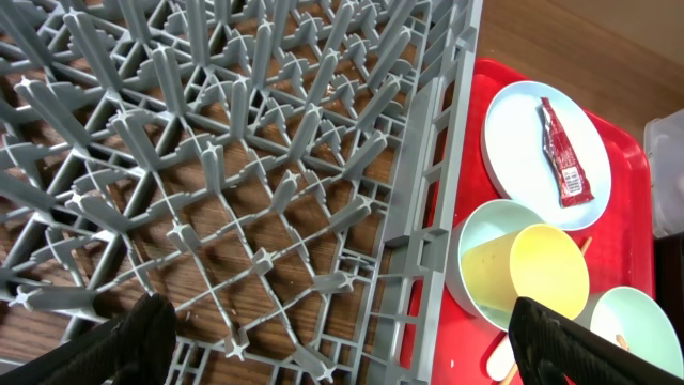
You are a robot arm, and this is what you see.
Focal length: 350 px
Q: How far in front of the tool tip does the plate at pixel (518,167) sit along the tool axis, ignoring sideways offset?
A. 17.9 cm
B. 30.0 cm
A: B
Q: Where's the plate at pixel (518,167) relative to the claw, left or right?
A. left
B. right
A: B
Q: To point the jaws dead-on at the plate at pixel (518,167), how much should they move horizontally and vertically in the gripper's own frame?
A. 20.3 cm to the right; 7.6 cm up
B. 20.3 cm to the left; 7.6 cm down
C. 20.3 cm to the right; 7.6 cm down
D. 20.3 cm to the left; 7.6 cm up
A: C
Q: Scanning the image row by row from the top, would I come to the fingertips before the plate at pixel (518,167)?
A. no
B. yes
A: A
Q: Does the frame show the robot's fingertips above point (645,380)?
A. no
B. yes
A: B
